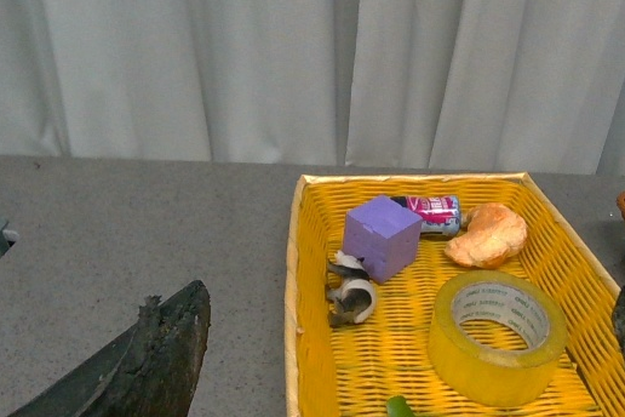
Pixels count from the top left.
### Grasp planning: width of the tape?
0.100 m

### I'd like the distance from the camera to the tape.
0.367 m

